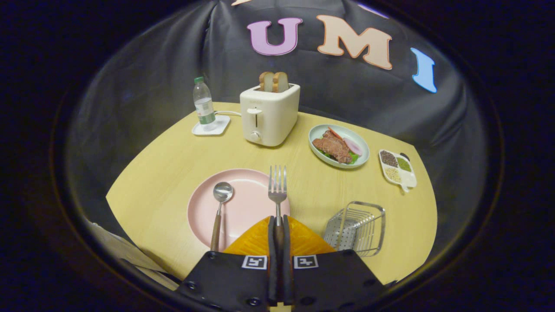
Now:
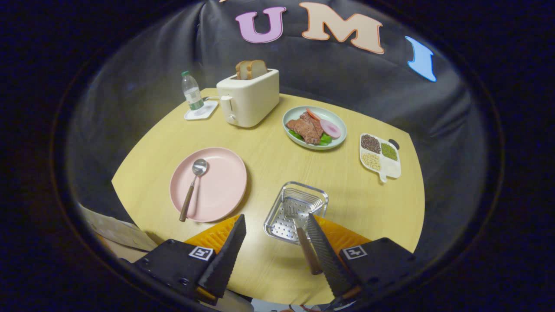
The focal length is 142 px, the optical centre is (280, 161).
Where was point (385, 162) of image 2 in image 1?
[403, 174]
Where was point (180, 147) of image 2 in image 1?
[191, 167]
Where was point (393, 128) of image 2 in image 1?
[401, 142]
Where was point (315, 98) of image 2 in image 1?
[327, 116]
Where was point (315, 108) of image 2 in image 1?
[334, 126]
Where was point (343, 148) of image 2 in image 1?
[368, 165]
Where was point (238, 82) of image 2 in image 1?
[265, 95]
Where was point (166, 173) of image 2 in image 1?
[177, 197]
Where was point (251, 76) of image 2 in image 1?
[277, 88]
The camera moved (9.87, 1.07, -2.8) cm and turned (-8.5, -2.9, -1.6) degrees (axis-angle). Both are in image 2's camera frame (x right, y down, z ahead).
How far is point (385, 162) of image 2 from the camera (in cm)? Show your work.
In image 1: (403, 174)
Lens distortion: too large to triangulate
Depth ≈ 33.9 cm
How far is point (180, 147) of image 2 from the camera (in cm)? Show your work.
In image 1: (191, 167)
Lens distortion: too large to triangulate
Depth ≈ 38.4 cm
